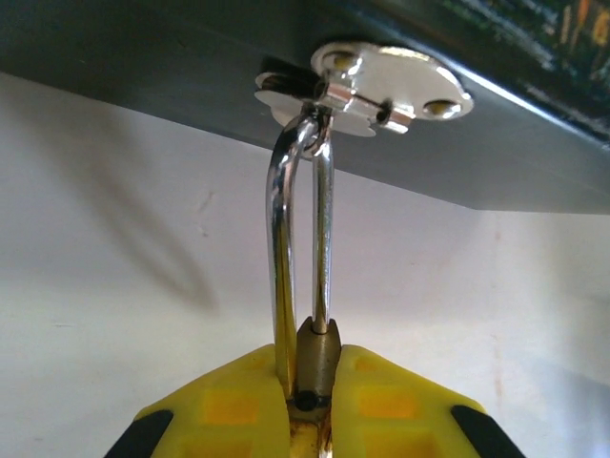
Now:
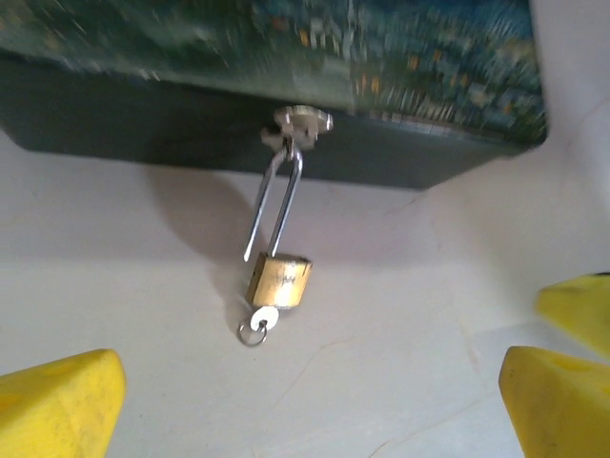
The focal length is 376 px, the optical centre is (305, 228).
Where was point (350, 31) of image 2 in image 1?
out of view
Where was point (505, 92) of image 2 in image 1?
out of view
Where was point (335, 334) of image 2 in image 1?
hidden
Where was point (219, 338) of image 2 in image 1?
[155, 348]
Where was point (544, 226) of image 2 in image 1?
out of view
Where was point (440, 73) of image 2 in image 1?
out of view
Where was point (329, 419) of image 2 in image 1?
out of view
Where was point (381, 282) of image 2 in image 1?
[414, 281]
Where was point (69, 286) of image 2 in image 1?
out of view
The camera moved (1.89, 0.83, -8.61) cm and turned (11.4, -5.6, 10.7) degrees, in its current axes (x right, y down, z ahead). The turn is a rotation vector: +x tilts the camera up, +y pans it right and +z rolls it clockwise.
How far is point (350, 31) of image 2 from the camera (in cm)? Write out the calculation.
Match in image 1: out of view, so can't triangulate
Depth by eye ≈ 14.7 cm
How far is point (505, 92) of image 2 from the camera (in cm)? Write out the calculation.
Match in image 1: out of view, so can't triangulate
Depth by eye ≈ 17.1 cm
